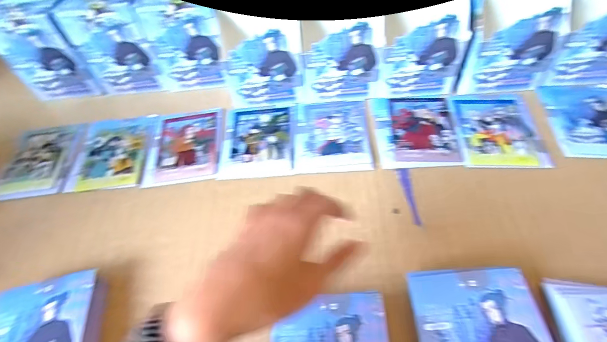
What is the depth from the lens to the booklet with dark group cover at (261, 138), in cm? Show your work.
Edges: (222, 146), (294, 145)
Actual span across the view ≈ 10.9 cm
Span in pixels = sqrt((294 - 222)^2 + (146 - 145)^2) = 72 px
Focal length ≈ 340 px
Depth = focal length * actual span / span in pixels = 340 * 10.9 / 72 = 51.5 cm
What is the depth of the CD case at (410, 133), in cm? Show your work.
Edges: (374, 134), (456, 134)
Actual span across the view ≈ 12.2 cm
Span in pixels = 456 - 374 = 82 px
Depth = focal length * actual span / span in pixels = 340 * 12.2 / 82 = 50.6 cm
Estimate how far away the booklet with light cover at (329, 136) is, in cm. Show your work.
Edges: (294, 144), (370, 144)
Actual span across the view ≈ 11.5 cm
Span in pixels = 370 - 294 = 76 px
Depth = focal length * actual span / span in pixels = 340 * 11.5 / 76 = 51.4 cm
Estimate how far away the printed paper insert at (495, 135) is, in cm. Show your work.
Edges: (450, 98), (553, 166)
Actual span across the view ≈ 18.0 cm
Span in pixels = sqrt((553 - 450)^2 + (166 - 98)^2) = 123 px
Depth = focal length * actual span / span in pixels = 340 * 18.0 / 123 = 49.8 cm
